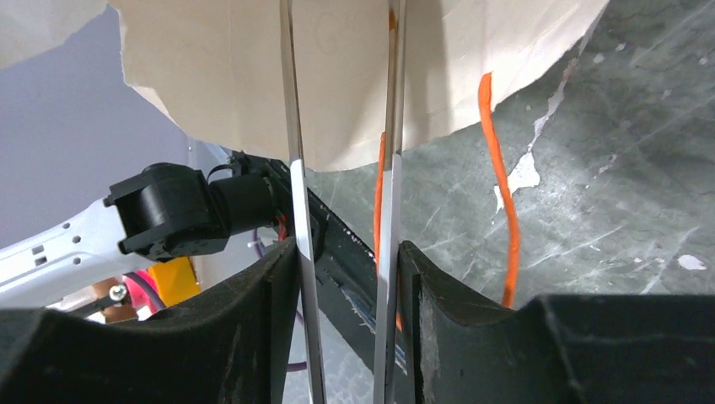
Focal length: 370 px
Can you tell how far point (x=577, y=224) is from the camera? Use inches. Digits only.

7.3

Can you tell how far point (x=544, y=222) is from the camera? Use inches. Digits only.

7.8

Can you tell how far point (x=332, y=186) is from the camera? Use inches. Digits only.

13.5

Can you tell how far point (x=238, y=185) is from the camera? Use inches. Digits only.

15.1

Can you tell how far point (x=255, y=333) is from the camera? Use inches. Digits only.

3.3

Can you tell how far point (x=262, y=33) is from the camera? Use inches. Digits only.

6.1

